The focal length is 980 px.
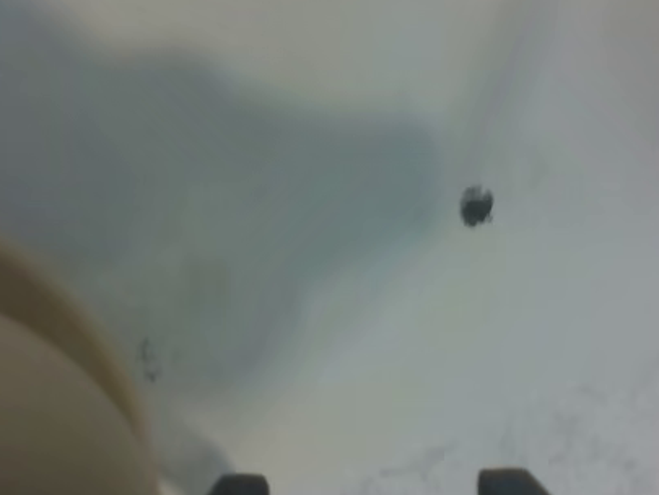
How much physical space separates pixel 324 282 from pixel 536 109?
0.06 meters

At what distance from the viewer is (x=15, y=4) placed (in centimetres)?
17.0

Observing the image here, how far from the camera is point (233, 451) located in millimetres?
183

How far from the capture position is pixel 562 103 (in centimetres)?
20.7

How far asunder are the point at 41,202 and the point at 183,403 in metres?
0.04

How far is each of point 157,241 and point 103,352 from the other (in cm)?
2.2

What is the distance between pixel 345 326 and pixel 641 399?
0.07 meters

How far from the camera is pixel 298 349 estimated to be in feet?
0.62

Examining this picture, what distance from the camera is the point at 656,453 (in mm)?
217

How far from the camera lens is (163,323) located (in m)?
0.18

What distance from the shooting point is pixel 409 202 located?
0.20m

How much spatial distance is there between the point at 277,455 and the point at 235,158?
5.6 centimetres

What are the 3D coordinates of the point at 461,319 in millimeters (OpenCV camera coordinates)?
(27, 15, 200)

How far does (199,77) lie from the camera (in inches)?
7.12

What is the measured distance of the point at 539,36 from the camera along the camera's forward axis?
20.5 cm

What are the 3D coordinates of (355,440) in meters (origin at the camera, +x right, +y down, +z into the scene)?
(0.005, 0.038, 0.192)

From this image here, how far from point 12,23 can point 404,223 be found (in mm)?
80

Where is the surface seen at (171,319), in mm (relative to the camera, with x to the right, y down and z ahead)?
(-29, 13, 179)
